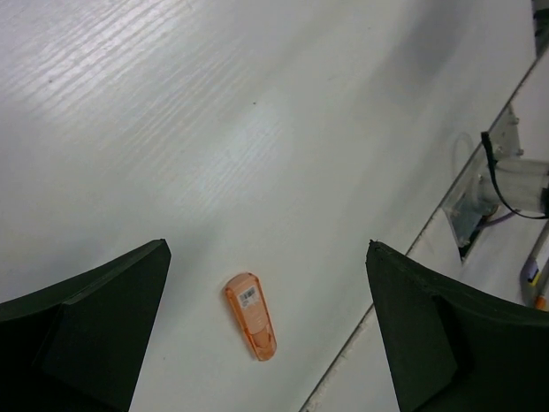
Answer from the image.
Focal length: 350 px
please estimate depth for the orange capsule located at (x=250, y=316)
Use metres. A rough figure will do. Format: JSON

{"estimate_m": 0.27}

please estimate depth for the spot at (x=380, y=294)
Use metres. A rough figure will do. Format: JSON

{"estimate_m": 0.13}

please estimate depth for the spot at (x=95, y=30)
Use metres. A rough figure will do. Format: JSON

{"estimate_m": 0.18}

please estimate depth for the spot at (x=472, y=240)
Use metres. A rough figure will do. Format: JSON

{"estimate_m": 0.50}

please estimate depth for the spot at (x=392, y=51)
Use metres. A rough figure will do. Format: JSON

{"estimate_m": 0.32}

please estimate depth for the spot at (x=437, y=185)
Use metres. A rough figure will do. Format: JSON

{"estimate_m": 0.42}

